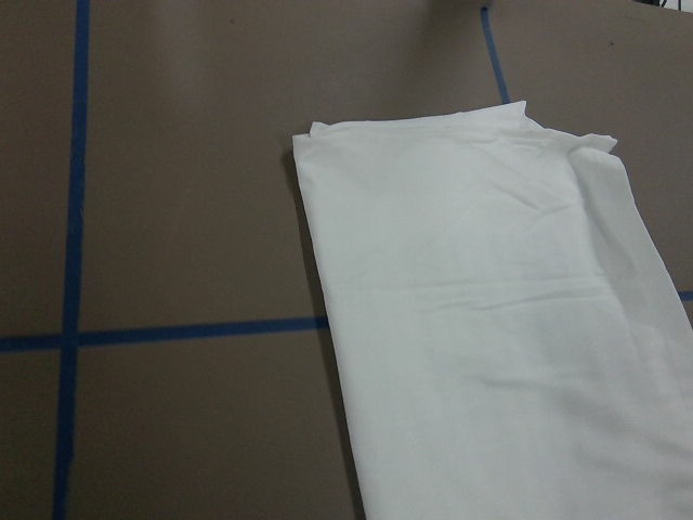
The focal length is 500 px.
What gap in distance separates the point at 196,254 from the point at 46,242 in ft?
0.320

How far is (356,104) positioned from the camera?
0.462m

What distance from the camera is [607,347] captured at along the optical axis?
0.454m

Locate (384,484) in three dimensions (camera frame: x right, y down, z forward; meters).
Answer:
(0.027, 0.155, 0.352)

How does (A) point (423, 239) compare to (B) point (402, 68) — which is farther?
(B) point (402, 68)

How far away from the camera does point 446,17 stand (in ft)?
1.775

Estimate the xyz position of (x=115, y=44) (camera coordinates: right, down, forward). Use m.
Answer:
(-0.187, -0.176, 0.406)

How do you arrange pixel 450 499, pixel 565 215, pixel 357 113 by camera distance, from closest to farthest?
pixel 450 499 < pixel 357 113 < pixel 565 215

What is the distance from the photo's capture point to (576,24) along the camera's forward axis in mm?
609

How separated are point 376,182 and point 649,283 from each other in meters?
0.292

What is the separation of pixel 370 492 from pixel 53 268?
26.3 cm

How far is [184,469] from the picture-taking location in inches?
12.60

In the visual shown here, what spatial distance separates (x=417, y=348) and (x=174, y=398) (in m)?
0.181

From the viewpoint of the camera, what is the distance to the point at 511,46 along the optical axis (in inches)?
21.99

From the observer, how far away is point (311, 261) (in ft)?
1.296

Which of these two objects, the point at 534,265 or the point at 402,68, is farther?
the point at 402,68

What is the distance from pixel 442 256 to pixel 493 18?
31.0 cm

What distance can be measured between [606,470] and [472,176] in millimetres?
278

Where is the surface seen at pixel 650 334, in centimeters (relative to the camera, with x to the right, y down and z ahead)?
(28.5, 6.7, 47.3)

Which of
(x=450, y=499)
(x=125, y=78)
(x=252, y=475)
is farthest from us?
(x=125, y=78)

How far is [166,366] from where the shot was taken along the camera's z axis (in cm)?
33.7

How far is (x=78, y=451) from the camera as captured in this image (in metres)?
0.306

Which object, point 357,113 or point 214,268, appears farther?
point 357,113
